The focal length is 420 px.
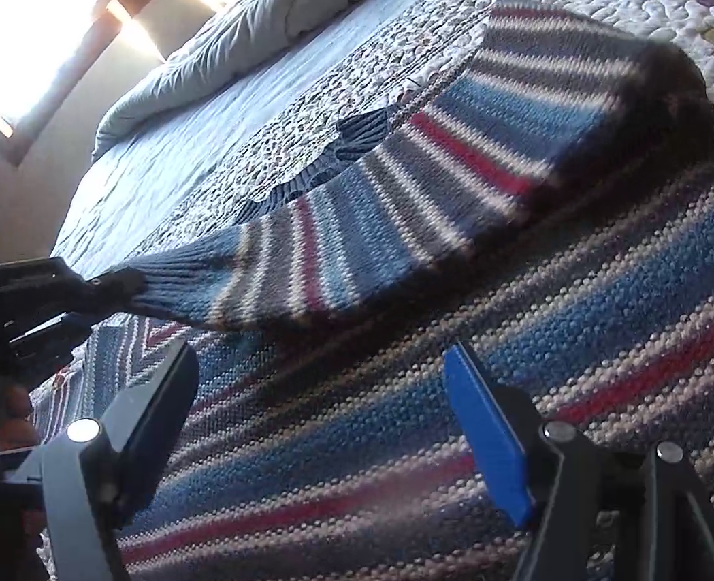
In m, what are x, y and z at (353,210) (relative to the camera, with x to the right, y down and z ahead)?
(-0.002, -0.052, 0.269)

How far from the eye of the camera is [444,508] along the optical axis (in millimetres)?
139

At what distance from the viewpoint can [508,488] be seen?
0.075 meters

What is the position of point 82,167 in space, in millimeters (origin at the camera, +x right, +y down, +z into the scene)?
(-1421, -612, 1772)

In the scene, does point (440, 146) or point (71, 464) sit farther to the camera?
point (440, 146)

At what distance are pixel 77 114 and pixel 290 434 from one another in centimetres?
213.1

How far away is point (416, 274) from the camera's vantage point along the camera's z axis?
0.207 meters

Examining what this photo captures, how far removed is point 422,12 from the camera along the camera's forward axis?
40.3 cm

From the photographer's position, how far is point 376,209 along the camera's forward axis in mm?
255

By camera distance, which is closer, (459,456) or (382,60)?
(459,456)

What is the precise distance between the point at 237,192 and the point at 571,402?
425 millimetres

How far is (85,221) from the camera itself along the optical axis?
0.966 meters

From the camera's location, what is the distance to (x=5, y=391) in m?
0.153

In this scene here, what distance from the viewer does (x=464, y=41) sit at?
33.0cm

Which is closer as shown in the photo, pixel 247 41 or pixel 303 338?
pixel 303 338

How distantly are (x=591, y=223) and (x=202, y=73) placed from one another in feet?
3.006

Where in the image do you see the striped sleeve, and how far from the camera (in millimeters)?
(388, 206), 250 millimeters

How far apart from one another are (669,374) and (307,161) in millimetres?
364
